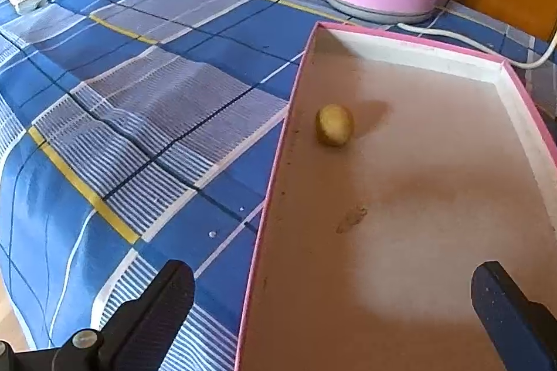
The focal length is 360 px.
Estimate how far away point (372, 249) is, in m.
0.183
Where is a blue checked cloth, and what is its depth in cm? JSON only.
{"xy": [118, 115], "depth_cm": 23.1}
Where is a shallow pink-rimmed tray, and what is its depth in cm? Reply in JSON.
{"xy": [362, 332], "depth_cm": 15.1}
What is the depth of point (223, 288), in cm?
15.7
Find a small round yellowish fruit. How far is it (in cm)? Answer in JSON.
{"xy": [333, 120], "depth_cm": 22.1}
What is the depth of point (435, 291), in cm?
16.9
